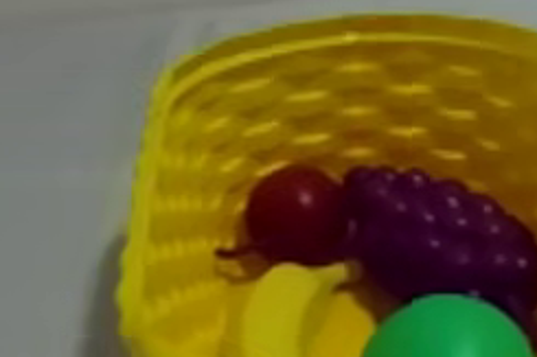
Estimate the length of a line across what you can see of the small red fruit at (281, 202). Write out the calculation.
Physical span ≈ 4.4 cm
Endpoints: (281, 169), (281, 261)
Span in the image = 261 − 169 = 92 px
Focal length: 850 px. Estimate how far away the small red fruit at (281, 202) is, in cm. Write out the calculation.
Depth = focal length × physical span ÷ span in the image = 850 × 4.4 ÷ 92 = 40.7 cm
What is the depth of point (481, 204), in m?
0.38
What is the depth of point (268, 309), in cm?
36.7
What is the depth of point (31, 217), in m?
0.49
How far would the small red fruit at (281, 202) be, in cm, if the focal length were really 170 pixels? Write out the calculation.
Depth = focal length × physical span ÷ span in the image = 170 × 4.4 ÷ 92 = 8.1 cm
